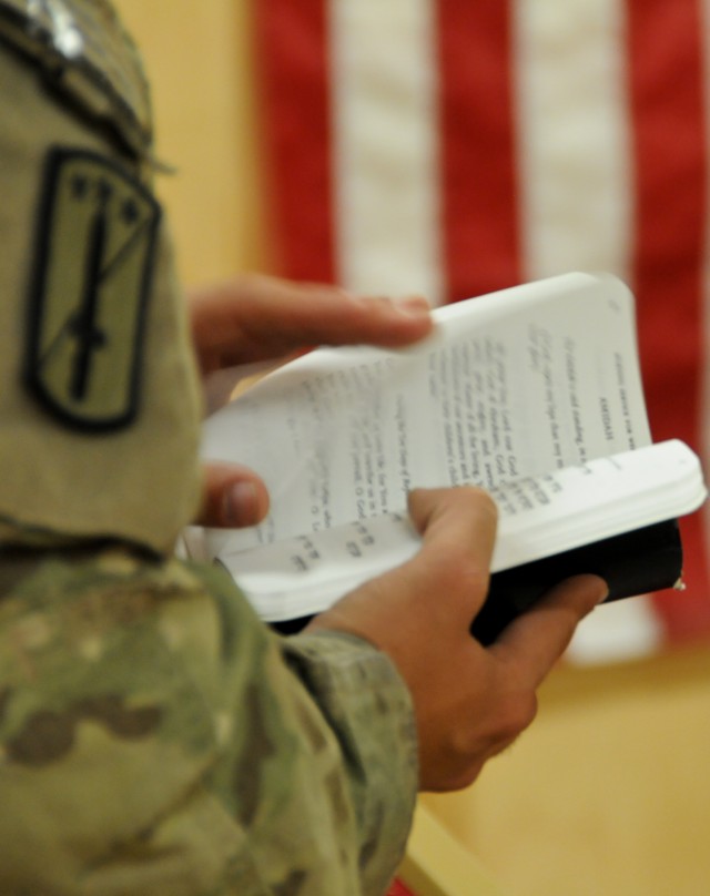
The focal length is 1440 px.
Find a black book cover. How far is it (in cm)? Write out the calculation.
Pixel: (600, 557)
Opposite edges: (281, 633), (680, 550)
Apparent size = √((680 - 281)² + (633 - 550)²) = 408 px
Actual size ≈ 13.7 cm
Depth = focal length × actual size / apparent size = 1440 × 13.7 / 408 = 48.4 cm
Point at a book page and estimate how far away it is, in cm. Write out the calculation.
Pixel: (440, 407)
Opposite edges: (208, 457), (634, 347)
Apparent size = √((634 - 208)² + (457 - 347)²) = 440 px
Actual size ≈ 16.2 cm
Depth = focal length × actual size / apparent size = 1440 × 16.2 / 440 = 53.0 cm
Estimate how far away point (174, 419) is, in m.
0.331
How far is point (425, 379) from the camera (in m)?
0.536
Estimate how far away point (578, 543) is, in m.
0.471
